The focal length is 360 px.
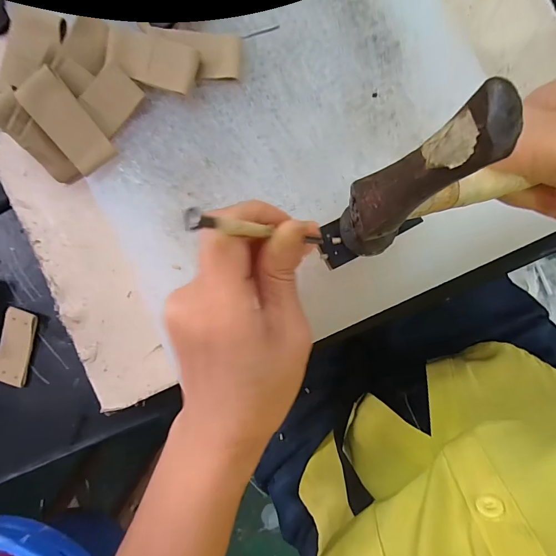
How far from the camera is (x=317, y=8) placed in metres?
0.23

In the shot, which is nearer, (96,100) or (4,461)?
(96,100)

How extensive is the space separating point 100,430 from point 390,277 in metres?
0.26

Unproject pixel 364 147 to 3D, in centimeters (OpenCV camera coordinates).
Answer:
(5.4, -8.2, 22.3)

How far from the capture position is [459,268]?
216 millimetres

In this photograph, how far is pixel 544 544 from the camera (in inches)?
6.36

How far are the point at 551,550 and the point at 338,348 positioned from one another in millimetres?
220

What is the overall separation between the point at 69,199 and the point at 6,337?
132 millimetres

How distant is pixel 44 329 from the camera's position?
30.0 centimetres

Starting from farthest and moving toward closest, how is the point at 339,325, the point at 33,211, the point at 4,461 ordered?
the point at 4,461
the point at 33,211
the point at 339,325

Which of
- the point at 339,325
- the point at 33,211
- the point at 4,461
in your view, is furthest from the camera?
the point at 4,461

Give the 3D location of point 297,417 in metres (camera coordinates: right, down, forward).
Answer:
(0.019, 0.136, 0.350)

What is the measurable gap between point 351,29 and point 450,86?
7.1 cm

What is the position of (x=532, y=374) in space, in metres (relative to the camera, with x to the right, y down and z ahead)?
(0.217, 0.082, 0.305)

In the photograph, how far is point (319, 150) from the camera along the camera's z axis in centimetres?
22.7

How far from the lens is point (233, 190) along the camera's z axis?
23.3cm

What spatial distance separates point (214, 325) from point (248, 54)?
18.6 centimetres

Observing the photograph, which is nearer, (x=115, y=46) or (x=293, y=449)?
(x=115, y=46)

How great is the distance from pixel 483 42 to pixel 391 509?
0.30 metres

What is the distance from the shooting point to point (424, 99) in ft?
0.72

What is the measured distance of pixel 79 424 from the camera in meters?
0.29

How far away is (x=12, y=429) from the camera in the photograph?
30.4cm

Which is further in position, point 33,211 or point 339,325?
point 33,211
